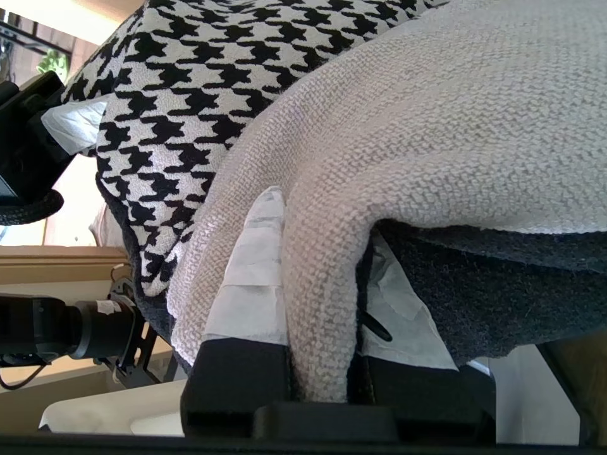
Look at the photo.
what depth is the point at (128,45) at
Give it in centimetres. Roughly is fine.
Roughly 20 cm
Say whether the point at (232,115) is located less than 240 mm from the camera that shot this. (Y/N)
Y
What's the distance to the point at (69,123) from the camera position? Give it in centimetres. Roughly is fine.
Roughly 21 cm
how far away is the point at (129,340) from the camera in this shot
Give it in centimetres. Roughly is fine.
Roughly 64 cm
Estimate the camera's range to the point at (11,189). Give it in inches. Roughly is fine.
Roughly 8 in
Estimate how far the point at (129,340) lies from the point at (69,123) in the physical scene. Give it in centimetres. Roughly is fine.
Roughly 52 cm
